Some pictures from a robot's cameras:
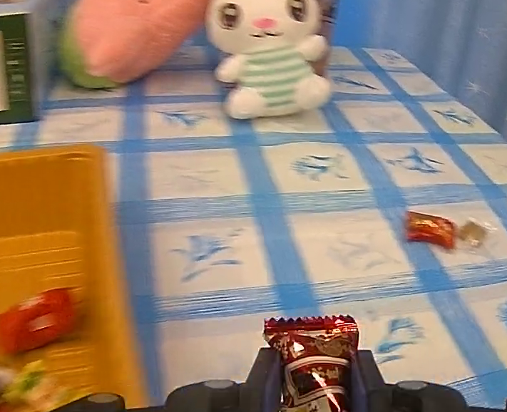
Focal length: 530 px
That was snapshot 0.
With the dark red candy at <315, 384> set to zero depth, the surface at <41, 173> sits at 26 centimetres.
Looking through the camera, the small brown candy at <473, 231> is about 45 centimetres away.
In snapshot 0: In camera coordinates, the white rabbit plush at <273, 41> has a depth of 56 centimetres.
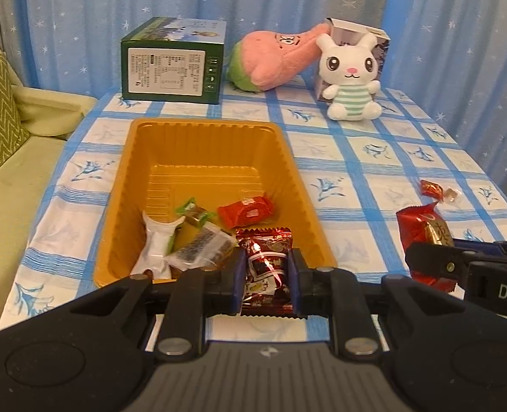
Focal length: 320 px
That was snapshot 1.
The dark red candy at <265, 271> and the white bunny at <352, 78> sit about 55 centimetres from each other.
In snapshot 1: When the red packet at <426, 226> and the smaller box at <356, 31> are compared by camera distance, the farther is the smaller box.
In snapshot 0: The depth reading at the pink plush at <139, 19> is 60 centimetres.
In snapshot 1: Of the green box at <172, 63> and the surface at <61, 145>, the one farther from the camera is the surface at <61, 145>.
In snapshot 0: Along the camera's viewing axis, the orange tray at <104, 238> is 33 centimetres out.
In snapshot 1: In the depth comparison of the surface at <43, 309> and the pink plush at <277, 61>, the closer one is the surface at <43, 309>.
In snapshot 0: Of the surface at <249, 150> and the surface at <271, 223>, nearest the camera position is the surface at <271, 223>.
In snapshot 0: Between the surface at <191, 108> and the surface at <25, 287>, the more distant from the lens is the surface at <191, 108>.
